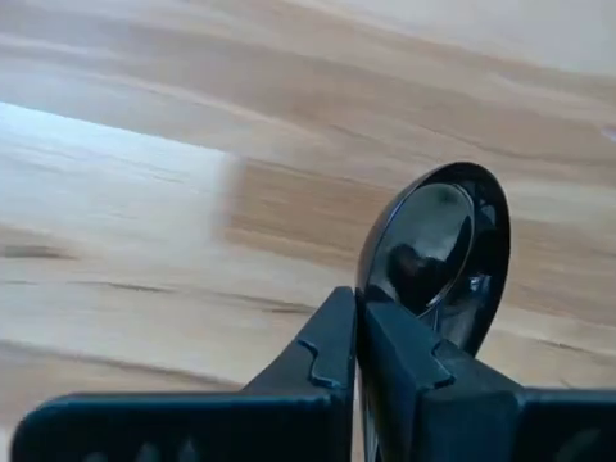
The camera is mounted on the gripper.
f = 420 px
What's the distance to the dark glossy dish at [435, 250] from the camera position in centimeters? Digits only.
10.8
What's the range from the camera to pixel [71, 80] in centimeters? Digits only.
14.0
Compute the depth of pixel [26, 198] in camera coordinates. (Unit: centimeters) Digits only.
15.0
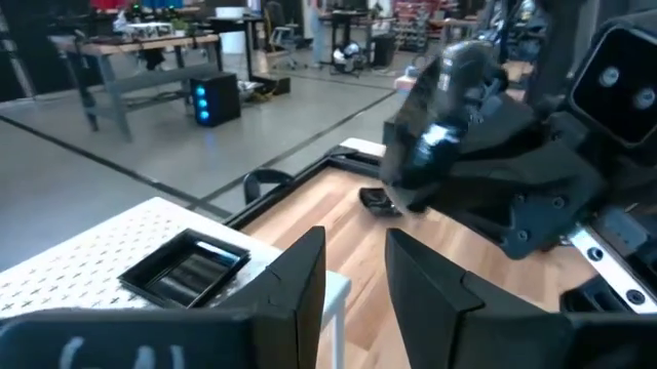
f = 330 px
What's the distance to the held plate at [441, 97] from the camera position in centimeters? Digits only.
11.4
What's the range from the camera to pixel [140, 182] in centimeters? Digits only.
244.4
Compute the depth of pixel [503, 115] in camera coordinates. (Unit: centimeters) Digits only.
17.3
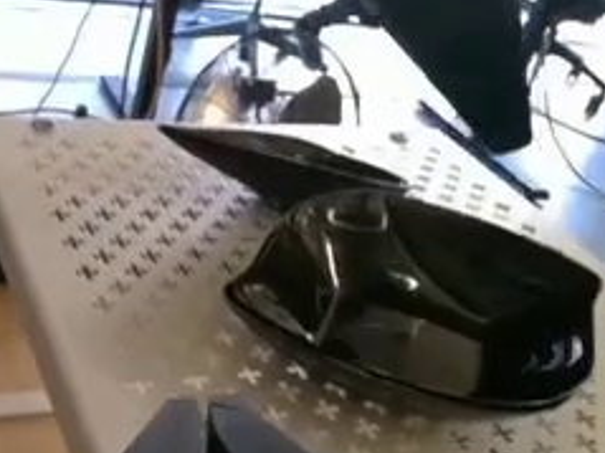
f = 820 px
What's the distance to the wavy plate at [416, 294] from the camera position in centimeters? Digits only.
23.9
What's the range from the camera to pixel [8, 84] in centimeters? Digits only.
253.3
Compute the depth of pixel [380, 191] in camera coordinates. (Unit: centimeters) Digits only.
27.8
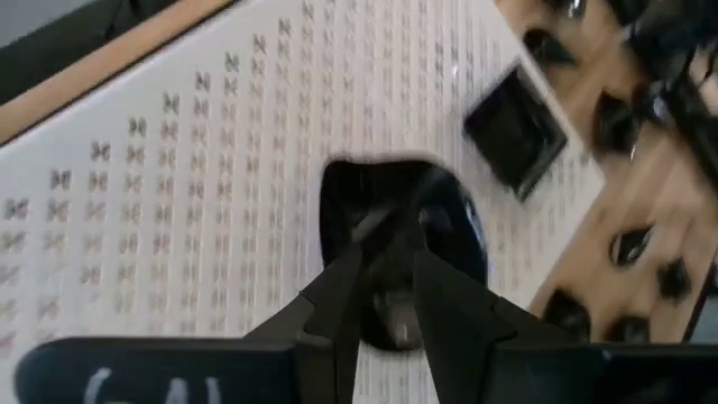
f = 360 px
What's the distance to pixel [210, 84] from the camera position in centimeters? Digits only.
15.0
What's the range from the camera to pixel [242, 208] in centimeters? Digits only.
15.4
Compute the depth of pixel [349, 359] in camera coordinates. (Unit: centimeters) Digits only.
7.5
